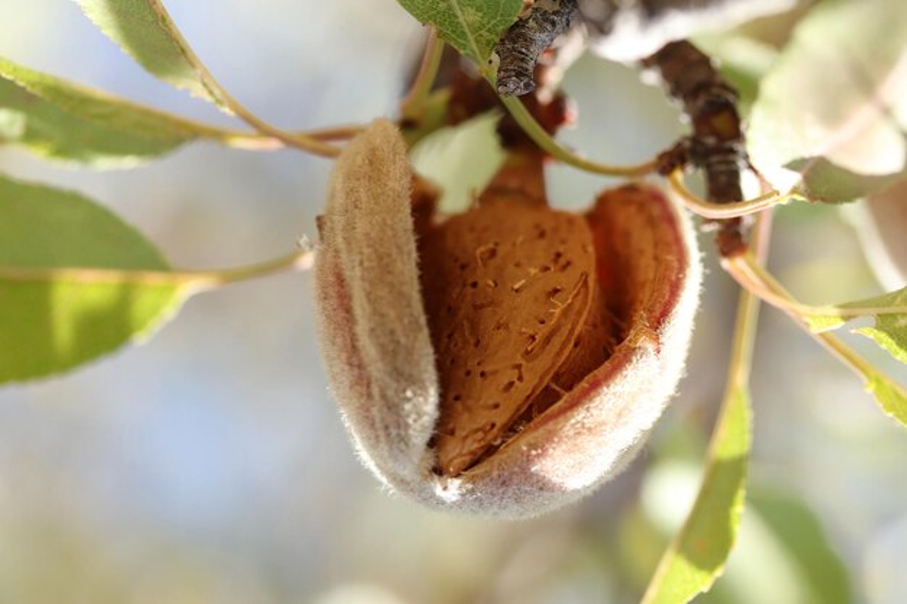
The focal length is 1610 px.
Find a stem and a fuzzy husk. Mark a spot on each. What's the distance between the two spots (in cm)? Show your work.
Stem: pixel (788, 304), depth: about 18.5 cm
Fuzzy husk: pixel (404, 354), depth: about 15.5 cm
Gap in the image plane: about 4.3 cm
Depth gap = 18.5 - 15.5 = 3.0 cm
Straight-line distance = sqrt(gap in the image plane^2 + depth gap^2) = sqrt(4.3^2 + 3.0^2) = 5.2 cm
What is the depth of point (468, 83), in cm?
21.0
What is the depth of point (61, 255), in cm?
21.6
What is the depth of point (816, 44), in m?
0.197
